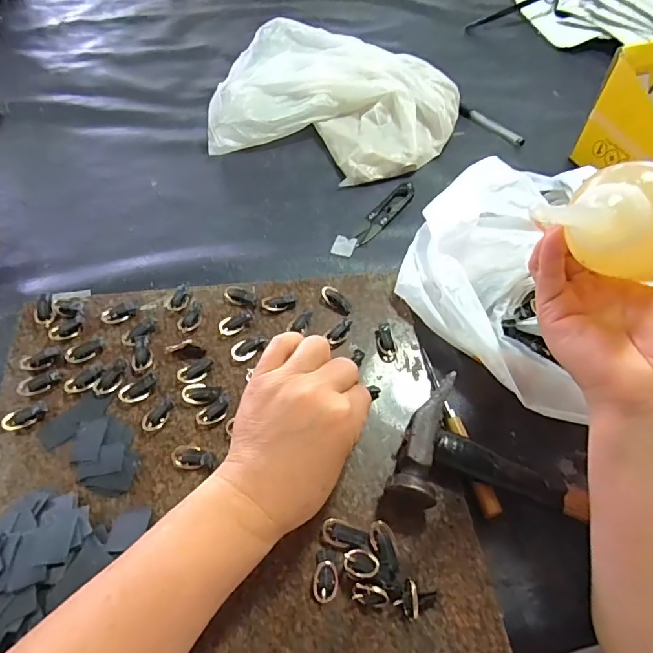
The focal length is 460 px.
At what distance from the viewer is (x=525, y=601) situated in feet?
0.89

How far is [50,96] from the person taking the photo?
0.57 metres

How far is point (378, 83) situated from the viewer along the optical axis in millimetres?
513

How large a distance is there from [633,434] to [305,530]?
0.596 feet

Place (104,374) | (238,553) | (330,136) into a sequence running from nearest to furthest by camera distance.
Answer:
1. (238,553)
2. (104,374)
3. (330,136)

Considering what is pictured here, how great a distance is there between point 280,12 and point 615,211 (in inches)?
28.41

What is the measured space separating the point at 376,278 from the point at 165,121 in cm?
35.3

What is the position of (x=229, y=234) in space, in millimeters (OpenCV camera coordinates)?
(-92, -87, 436)

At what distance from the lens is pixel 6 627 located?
0.752 ft

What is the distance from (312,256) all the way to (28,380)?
23.5 cm

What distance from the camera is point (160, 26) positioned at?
69.1 centimetres

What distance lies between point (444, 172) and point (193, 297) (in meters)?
0.30

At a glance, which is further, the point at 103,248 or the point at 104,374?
the point at 103,248

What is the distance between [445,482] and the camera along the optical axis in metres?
0.29

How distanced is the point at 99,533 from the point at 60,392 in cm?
10.4

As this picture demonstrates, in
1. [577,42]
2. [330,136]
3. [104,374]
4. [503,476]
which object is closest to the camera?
[503,476]

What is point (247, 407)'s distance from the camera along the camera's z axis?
0.24 meters

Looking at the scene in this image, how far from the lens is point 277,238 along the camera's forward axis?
1.415ft

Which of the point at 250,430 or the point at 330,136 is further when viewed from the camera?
the point at 330,136

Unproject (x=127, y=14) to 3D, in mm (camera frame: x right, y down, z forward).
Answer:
(-312, -488, 721)

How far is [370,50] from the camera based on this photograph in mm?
547

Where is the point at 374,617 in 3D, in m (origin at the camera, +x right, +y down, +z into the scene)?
(0.026, 0.157, 0.248)

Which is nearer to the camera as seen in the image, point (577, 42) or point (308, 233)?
point (308, 233)
